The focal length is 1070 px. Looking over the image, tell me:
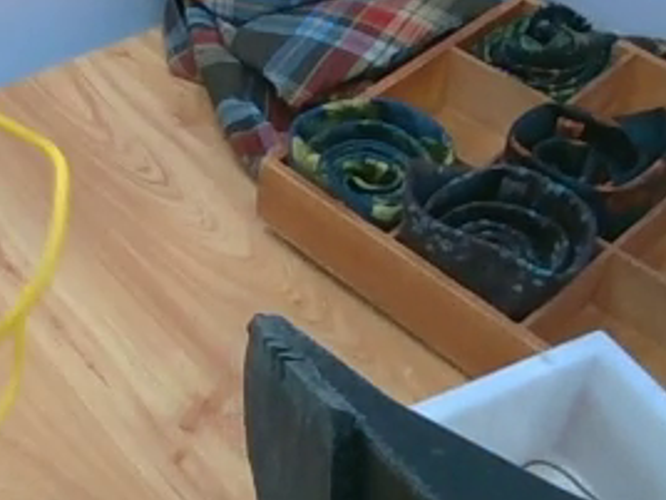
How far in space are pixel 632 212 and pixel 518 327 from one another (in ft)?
0.360

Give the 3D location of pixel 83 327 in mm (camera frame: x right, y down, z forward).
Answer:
(-144, 45, 608)

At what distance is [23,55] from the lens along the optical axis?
0.816 metres

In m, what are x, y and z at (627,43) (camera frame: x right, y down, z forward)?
(0.185, -0.136, 0.760)

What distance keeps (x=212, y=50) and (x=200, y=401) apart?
0.951ft

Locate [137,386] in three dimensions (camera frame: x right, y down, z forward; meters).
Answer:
(-0.107, 0.075, 0.585)

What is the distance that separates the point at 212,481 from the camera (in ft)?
1.803

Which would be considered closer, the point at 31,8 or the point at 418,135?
the point at 418,135

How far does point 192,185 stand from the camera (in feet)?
2.315

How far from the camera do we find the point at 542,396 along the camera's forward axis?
541mm

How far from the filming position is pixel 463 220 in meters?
0.635

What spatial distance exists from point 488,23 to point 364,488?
2.260 feet

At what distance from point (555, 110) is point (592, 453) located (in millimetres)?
209

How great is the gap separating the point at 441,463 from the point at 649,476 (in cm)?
46.1

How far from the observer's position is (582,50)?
717mm

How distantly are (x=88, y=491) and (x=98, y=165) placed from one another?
254 mm

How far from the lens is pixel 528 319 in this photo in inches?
22.87

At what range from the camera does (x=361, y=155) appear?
2.152 feet

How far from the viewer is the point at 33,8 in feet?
2.610
